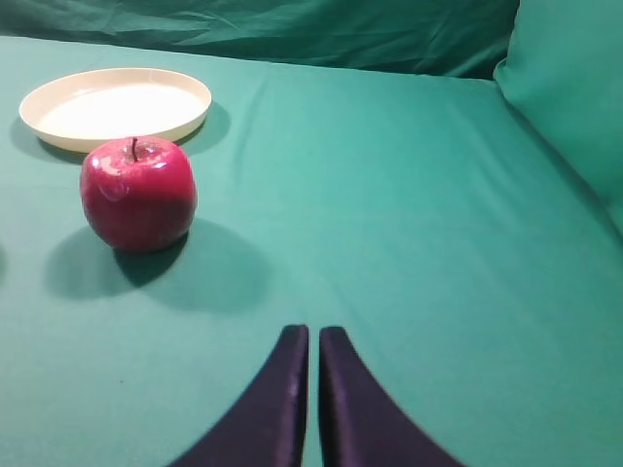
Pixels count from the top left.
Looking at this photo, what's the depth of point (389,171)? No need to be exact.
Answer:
Its depth is about 46 cm.
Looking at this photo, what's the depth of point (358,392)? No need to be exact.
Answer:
Its depth is about 9 cm.
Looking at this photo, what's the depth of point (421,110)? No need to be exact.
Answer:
Its depth is about 57 cm.
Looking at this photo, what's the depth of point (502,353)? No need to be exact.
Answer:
Its depth is about 29 cm.
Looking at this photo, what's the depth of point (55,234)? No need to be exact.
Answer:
Its depth is about 36 cm.
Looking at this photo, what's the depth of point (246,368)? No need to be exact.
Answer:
Its depth is about 28 cm.
